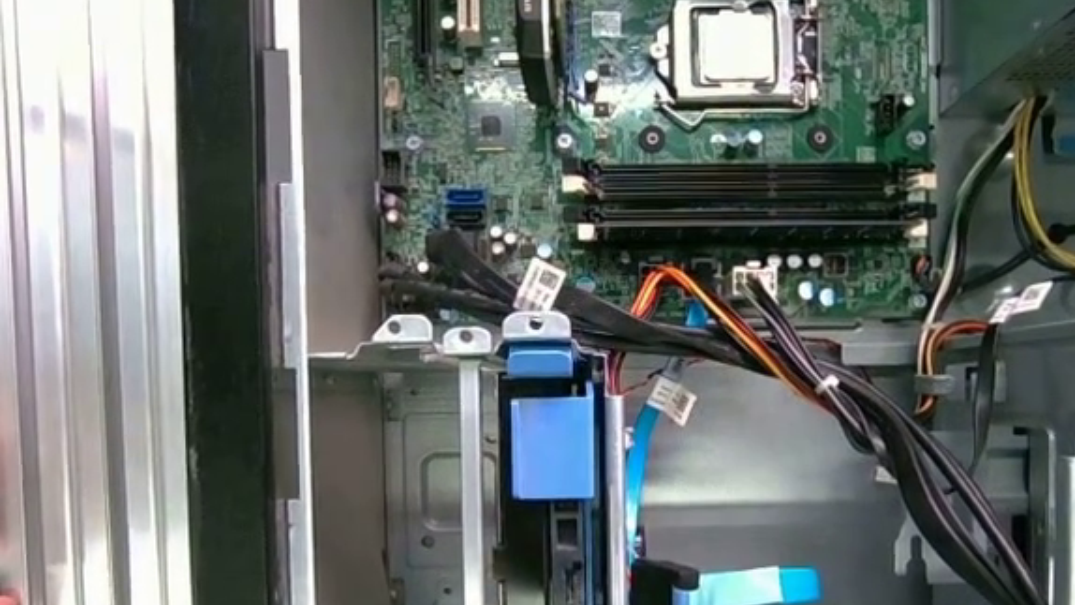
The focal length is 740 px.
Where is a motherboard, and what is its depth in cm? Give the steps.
Location: (609, 115)
Endpoints: (382, 137), (929, 137)
Span in the image = 929 - 382 = 547 px
Physical span ~ 24.3 cm
Distance = focal length * physical span / span in the image = 740 * 24.3 / 547 = 32.9 cm
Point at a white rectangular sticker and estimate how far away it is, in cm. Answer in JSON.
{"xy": [671, 396], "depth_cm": 29.7}
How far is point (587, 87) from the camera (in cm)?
32.3
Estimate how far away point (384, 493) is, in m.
0.338
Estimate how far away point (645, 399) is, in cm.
29.6
